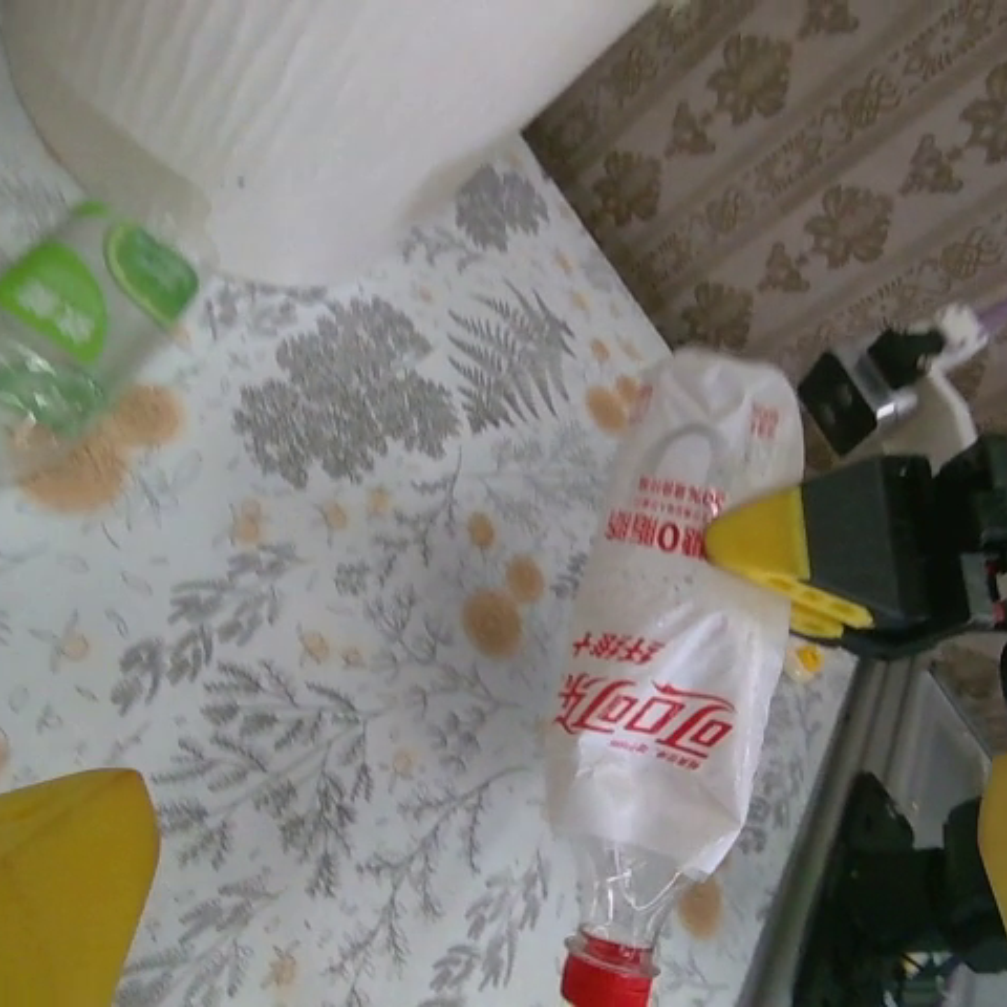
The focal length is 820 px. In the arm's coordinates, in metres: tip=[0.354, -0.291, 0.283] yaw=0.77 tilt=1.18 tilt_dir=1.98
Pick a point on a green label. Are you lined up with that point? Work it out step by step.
Green label: at (150, 271)
Spot straight below the gripper: (38, 964)
Offset right in the picture ~ -0.047 m (measured in the arm's xy plane; from this camera angle, the point appears right of the landing spot)
Offset up in the picture ~ 0.239 m
Picture right, in the arm's axes = (cos(yaw), sin(yaw)) = (cos(0.77), sin(0.77)) = (0.718, 0.696)
Picture up, in the arm's axes = (-sin(yaw), cos(yaw)) = (-0.696, 0.718)
Move = offset right * picture right + offset up * picture up = -0.047 * (0.718, 0.696) + 0.239 * (-0.696, 0.718) = (-0.200, 0.139) m
Goal = tip + move = (0.354, -0.291) + (-0.200, 0.139) = (0.154, -0.152) m
Distance to move = sqrt((-0.200)**2 + 0.139**2) = 0.244 m
Lined up (within 0.02 m)? 0.244 >= 0.02, so no
